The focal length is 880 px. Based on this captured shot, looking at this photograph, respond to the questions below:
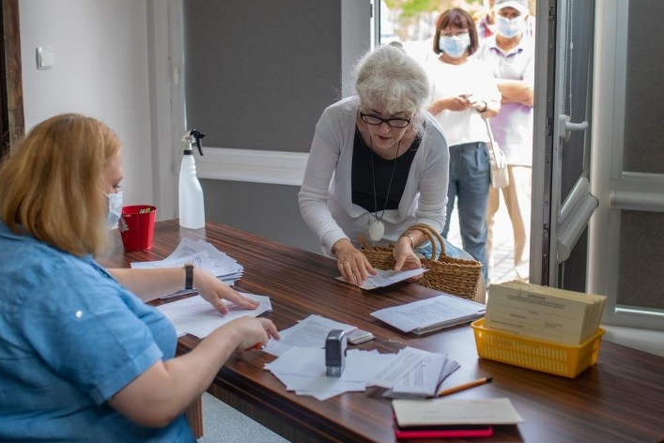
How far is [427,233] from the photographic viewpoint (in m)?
2.42

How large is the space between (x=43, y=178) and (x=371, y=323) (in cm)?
82

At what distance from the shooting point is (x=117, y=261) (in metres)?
2.44

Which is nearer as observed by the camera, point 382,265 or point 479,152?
point 382,265

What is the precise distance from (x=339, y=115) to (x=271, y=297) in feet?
2.46

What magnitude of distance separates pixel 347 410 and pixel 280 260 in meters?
0.96

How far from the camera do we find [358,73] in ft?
8.28

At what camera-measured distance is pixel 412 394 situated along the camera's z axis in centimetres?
155

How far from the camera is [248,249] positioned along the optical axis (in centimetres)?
255

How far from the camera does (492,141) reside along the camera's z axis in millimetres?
4174

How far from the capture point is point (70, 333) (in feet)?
4.40

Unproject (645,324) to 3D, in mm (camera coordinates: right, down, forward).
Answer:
(1102, 361, 3117)

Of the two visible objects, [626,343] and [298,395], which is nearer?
[298,395]

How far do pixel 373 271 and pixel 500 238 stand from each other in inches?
126

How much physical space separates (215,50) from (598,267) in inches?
73.8

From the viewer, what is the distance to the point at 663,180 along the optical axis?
9.78 ft

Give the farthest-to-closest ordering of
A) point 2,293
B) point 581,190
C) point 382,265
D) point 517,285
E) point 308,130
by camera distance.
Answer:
point 308,130 > point 581,190 > point 382,265 > point 517,285 > point 2,293

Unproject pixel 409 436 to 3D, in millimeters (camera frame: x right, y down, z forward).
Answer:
(122, 343, 1409)

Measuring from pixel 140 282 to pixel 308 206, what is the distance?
2.52 feet

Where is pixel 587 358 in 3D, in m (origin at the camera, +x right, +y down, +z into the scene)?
(0.48, 0.26, 1.67)

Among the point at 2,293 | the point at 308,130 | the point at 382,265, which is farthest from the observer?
the point at 308,130

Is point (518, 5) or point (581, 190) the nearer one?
point (581, 190)

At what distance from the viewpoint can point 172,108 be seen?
394 cm
